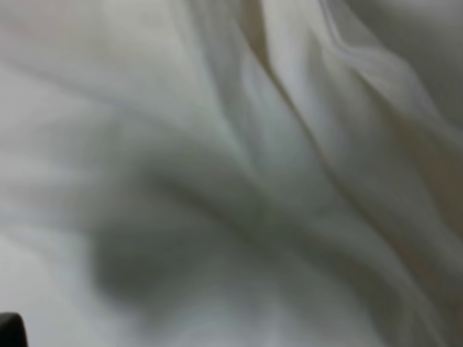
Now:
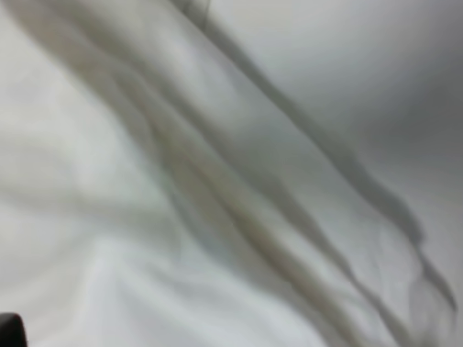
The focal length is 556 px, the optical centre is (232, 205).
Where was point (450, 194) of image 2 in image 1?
out of view
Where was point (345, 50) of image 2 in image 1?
out of view
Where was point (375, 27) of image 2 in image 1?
out of view
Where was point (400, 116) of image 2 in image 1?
out of view
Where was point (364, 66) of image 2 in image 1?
out of view
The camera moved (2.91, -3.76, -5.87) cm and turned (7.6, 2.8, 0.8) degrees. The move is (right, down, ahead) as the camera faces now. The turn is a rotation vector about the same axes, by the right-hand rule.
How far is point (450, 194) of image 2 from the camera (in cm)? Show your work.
Match in image 1: out of view, so can't triangulate
Estimated depth: about 27.2 cm
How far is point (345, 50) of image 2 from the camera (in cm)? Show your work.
Match in image 1: out of view, so can't triangulate
Estimated depth: about 25.0 cm
